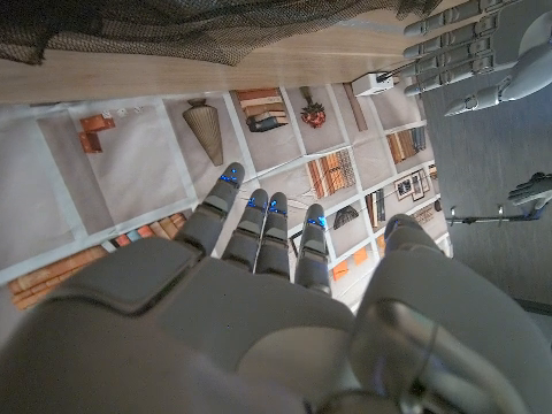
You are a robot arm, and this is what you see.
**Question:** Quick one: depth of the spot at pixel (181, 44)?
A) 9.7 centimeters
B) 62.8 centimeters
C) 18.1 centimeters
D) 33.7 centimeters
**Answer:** D)

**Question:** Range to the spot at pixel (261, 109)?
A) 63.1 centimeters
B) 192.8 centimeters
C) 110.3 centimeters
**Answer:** A)

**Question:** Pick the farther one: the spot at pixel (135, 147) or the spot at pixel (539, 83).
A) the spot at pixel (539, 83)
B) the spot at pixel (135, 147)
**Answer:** B)

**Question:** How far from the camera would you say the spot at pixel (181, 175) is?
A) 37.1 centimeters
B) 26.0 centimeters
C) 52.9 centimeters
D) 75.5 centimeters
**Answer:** C)

